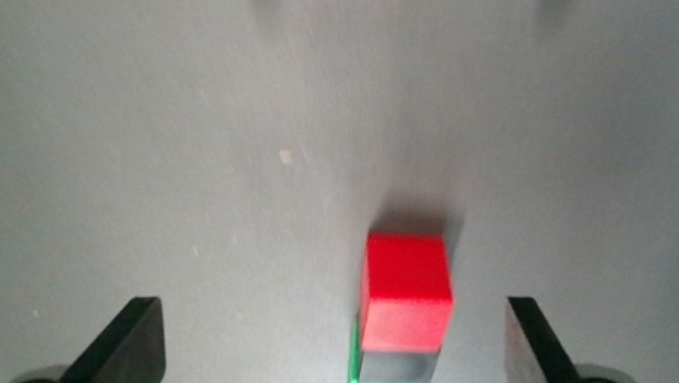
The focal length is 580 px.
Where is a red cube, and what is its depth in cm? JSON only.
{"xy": [405, 284], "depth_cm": 24.1}
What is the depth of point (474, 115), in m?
0.219
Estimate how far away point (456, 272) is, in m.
0.278
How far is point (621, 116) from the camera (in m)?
0.218
